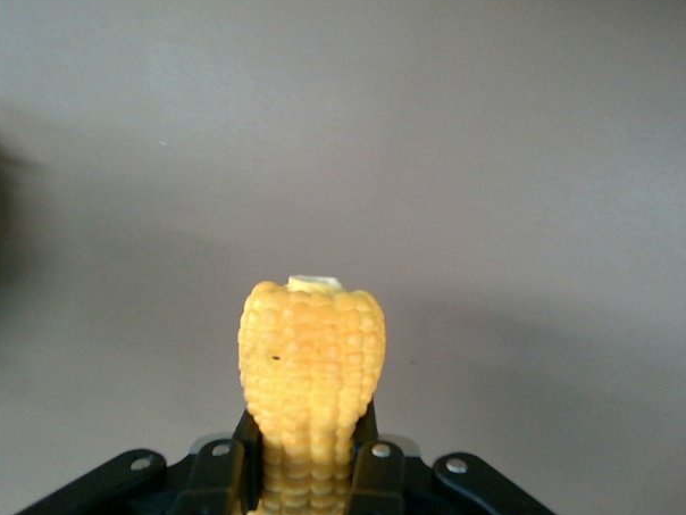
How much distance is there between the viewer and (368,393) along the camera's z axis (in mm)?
133

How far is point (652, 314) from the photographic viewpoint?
34.4 cm

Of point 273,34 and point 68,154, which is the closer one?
point 273,34

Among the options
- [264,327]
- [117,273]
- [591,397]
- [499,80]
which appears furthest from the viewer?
[117,273]

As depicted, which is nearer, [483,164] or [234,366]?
[483,164]

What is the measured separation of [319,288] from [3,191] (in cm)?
38.7

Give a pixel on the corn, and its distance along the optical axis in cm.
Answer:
(309,359), 12.5 cm

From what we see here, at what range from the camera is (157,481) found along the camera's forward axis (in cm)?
10.8

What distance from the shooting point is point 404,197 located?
349 mm

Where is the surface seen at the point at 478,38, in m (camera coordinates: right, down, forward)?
(0.101, -0.164, 0.326)

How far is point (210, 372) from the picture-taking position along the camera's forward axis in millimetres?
391

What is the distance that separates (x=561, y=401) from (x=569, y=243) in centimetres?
13.2

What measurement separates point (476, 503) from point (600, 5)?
35.7 cm

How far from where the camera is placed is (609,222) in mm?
337

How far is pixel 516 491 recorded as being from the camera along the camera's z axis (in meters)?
0.100

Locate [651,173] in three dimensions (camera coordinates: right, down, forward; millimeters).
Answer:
(233, -63, 328)

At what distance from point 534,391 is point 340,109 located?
0.280m

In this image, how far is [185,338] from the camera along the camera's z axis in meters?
0.388
